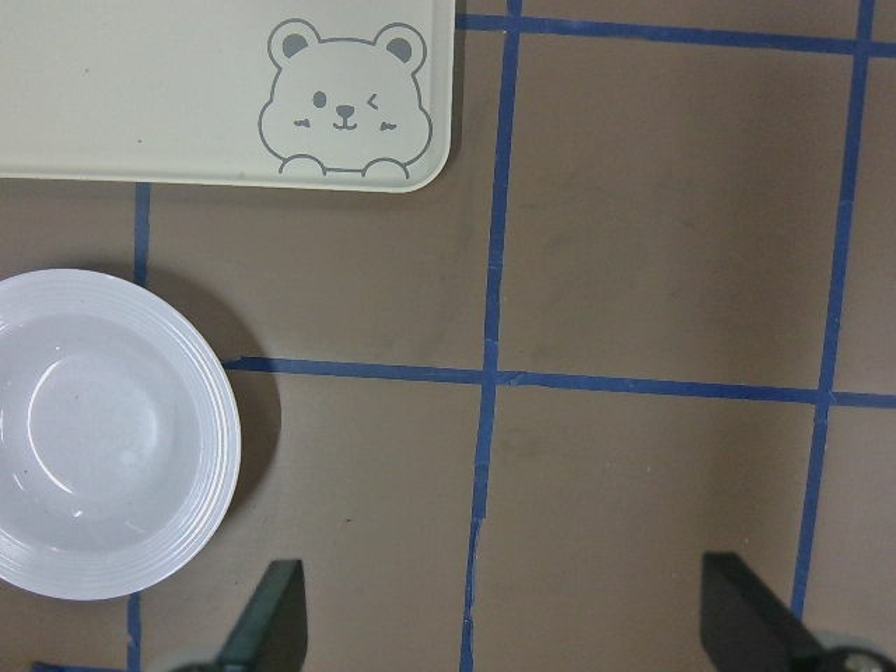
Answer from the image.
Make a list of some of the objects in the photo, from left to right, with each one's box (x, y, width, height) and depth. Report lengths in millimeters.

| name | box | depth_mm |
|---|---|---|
| white plate | [0, 270, 239, 329] | 450 |
| white tray | [0, 0, 455, 192] | 433 |

